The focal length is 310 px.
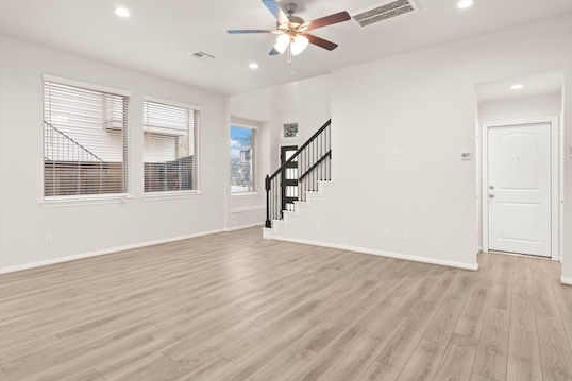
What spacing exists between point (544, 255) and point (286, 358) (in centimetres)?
478

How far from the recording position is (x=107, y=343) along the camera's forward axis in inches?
96.3

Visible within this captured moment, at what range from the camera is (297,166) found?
6997 millimetres

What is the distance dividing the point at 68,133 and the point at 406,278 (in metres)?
5.26

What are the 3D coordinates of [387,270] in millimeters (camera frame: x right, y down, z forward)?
(1367, 1063, 4244)

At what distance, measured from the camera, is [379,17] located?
138 inches

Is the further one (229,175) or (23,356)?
(229,175)

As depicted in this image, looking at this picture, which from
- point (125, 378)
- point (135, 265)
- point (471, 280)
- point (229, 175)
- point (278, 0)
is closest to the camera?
point (125, 378)

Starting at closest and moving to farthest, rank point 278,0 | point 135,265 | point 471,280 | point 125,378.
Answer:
point 125,378 → point 278,0 → point 471,280 → point 135,265

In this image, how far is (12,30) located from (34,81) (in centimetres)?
68

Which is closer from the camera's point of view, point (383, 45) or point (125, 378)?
point (125, 378)

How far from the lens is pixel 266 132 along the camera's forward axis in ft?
30.1

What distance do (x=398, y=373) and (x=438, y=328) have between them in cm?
79

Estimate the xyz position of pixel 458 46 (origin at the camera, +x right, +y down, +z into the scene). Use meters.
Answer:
(2.38, -1.99, 4.18)

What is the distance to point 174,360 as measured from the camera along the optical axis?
2212 millimetres

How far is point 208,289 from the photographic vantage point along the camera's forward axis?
11.7 feet

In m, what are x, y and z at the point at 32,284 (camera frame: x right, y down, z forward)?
(-2.96, 1.10, 3.78)

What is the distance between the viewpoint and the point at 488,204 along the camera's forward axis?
526 cm

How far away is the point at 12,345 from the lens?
2442 millimetres

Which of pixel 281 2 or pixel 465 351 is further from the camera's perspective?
pixel 281 2

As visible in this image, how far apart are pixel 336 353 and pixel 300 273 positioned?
1.86 meters

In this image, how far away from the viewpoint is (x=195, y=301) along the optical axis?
320 centimetres

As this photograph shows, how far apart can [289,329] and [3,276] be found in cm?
390
